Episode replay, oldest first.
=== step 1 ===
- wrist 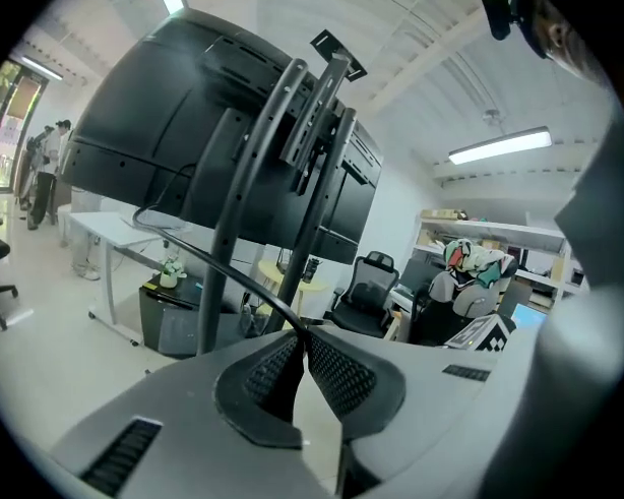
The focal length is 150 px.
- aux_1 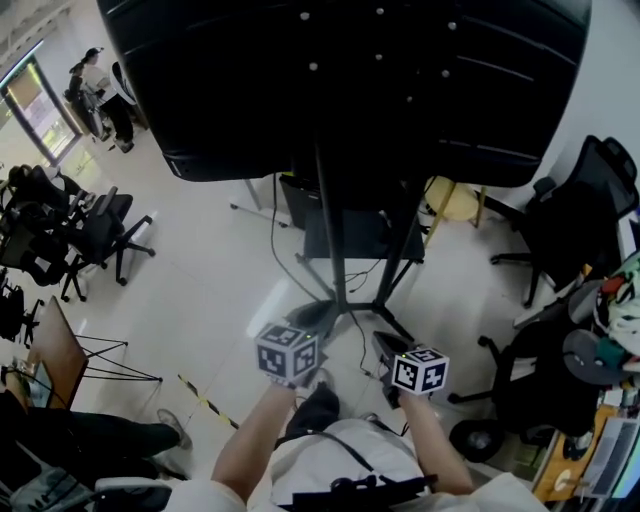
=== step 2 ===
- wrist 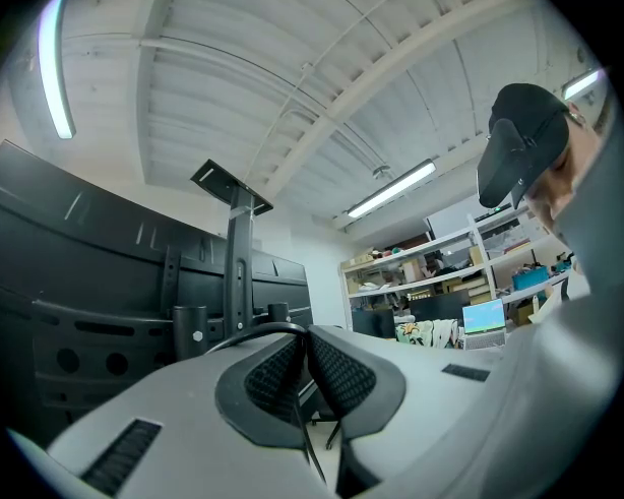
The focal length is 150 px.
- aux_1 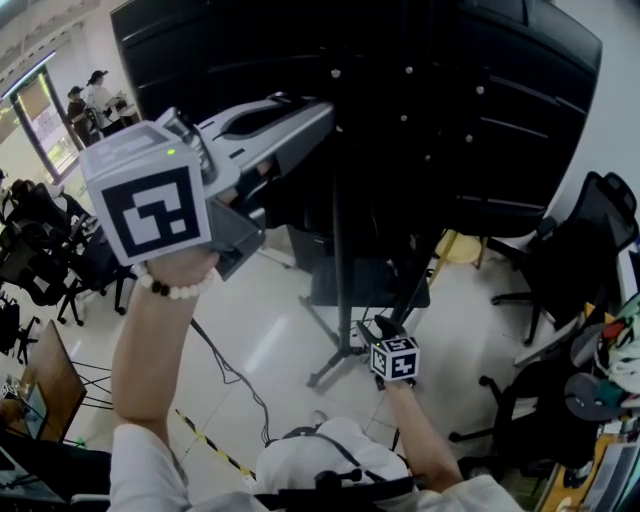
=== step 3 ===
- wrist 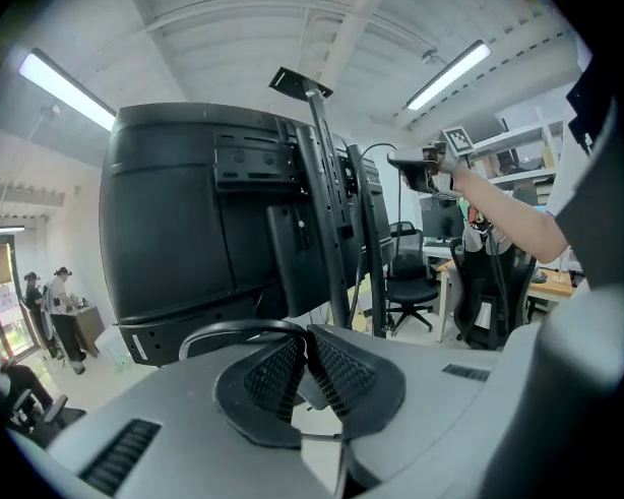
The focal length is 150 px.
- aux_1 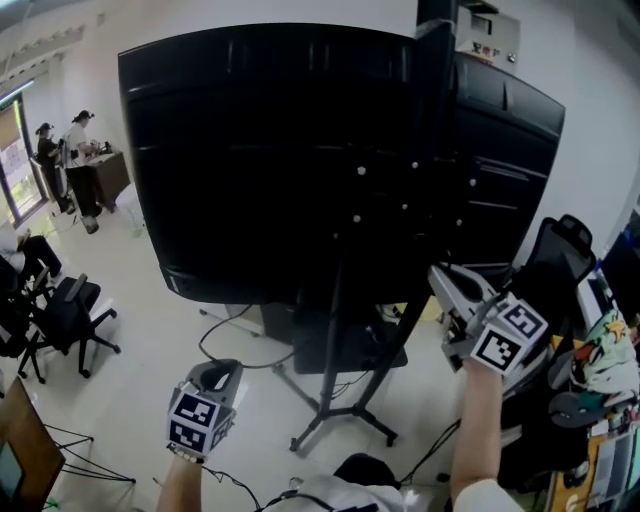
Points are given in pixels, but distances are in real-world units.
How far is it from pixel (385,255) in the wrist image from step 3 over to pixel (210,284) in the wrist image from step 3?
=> 0.775 m
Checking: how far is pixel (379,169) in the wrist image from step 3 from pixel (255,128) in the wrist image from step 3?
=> 2.158 m
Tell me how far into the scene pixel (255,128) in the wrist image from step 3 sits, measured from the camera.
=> 0.395 m
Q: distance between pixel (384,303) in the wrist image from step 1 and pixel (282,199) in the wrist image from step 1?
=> 1.706 m
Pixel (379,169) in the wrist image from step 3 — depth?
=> 2.018 m
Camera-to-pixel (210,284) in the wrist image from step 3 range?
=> 0.315 m
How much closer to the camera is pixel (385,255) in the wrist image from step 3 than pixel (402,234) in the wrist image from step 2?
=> 2.597 m
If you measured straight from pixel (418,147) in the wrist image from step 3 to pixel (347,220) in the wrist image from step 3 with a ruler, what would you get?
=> 0.284 m
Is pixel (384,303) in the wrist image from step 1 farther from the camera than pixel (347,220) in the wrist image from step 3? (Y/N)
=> Y
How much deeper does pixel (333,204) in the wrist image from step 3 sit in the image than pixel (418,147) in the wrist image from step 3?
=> 0.199 m
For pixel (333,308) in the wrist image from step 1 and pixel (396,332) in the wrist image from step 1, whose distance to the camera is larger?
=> pixel (333,308) in the wrist image from step 1
